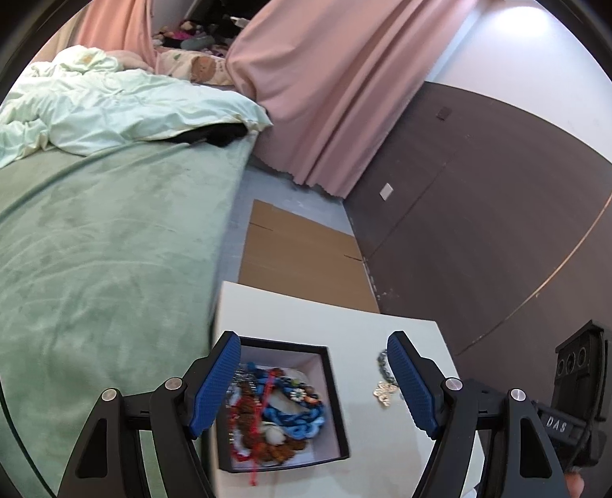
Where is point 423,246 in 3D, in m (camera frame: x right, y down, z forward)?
(0.522, -0.020, 1.000)

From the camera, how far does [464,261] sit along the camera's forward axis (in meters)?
0.776

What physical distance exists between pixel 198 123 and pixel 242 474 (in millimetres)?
686

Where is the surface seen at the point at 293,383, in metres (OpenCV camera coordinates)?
(-0.012, 0.129, 0.211)

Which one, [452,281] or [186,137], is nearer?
[186,137]

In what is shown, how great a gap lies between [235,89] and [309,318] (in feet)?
4.676

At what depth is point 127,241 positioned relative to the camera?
10.26 inches

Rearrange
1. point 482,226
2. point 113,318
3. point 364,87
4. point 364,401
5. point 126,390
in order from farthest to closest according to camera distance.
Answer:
point 364,87 > point 482,226 > point 364,401 > point 113,318 > point 126,390

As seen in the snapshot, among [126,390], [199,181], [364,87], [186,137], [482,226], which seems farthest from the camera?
[364,87]

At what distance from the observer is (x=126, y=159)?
14.68 inches

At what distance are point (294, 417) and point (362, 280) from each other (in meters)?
1.108

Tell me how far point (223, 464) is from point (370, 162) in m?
1.808

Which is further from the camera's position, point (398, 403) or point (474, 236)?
point (474, 236)

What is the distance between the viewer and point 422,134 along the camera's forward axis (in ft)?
3.954

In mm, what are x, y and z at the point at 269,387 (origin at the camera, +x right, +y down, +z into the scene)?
(-34, 125, 196)

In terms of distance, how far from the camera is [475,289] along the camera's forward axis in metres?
0.698

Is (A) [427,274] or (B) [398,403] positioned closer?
(B) [398,403]

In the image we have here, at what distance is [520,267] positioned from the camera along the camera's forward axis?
0.554 m

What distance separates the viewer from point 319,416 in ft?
0.577

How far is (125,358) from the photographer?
168 millimetres

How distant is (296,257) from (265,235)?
18.3 centimetres

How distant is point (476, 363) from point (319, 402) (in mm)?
713

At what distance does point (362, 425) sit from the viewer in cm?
23.0
